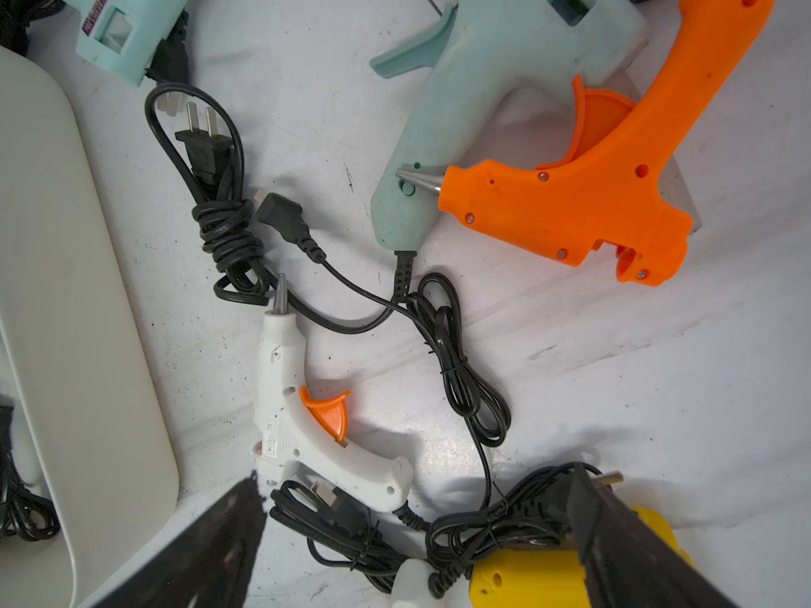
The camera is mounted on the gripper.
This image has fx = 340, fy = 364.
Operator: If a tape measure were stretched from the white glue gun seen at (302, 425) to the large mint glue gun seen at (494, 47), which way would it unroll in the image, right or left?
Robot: right
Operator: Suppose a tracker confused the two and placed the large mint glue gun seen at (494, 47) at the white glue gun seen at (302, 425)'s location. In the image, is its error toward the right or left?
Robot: left
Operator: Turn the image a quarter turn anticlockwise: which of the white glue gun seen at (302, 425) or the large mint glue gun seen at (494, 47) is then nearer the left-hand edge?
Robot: the large mint glue gun
